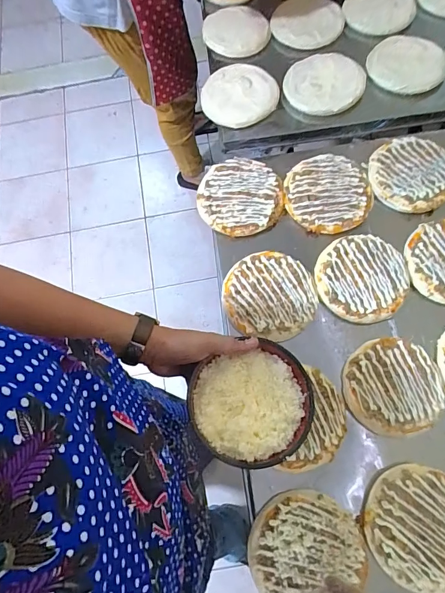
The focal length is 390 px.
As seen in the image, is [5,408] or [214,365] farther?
[214,365]

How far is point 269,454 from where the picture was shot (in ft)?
1.42

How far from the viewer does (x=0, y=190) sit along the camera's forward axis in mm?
1774

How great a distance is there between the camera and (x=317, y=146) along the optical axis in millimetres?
788

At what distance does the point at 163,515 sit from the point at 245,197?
528mm

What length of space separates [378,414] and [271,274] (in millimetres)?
264

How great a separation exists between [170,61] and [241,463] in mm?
1019

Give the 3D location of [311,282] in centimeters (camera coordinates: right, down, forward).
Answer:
(14.6, -2.3, 63.7)

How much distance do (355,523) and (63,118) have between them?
2.03 metres

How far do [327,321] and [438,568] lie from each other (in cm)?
35.5

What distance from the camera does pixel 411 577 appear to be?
19.71 inches

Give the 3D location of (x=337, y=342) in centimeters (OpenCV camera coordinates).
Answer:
(18.9, 7.6, 64.1)

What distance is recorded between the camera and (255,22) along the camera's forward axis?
889 millimetres

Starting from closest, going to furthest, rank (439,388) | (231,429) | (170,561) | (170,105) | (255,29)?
(170,561) < (231,429) < (439,388) < (255,29) < (170,105)

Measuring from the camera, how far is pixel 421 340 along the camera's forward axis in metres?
0.65

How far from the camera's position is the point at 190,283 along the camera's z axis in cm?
149.9

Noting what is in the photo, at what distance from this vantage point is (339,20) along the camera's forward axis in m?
0.86

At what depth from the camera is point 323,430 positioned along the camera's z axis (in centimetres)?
56.2

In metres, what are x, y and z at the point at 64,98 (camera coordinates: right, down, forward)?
(-0.796, -0.999, 1.964)

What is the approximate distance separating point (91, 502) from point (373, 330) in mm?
536

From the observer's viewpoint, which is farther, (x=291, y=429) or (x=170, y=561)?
(x=291, y=429)

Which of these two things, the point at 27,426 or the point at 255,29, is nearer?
the point at 27,426

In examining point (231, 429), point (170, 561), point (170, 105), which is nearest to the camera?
point (170, 561)
